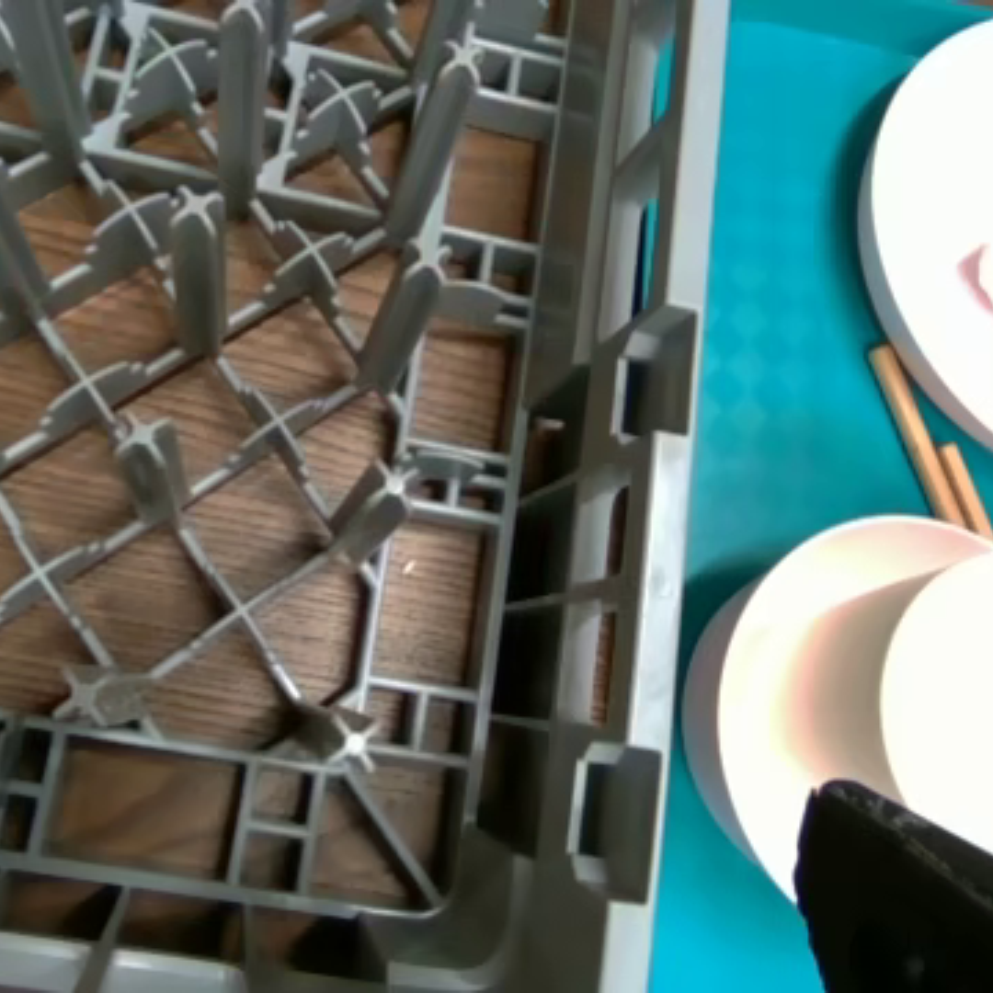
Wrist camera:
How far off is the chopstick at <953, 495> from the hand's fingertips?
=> ~0.293 m.
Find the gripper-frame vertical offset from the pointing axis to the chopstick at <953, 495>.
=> 0.061 m down.
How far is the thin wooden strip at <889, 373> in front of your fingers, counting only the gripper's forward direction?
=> ~0.228 m.
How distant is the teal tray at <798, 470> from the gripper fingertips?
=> ~0.258 m.
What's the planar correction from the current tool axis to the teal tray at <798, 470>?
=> 0.144 m to the right, 0.053 m down.
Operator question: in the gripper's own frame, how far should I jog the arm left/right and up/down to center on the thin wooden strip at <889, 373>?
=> 0.179 m to the right, 0.025 m down.
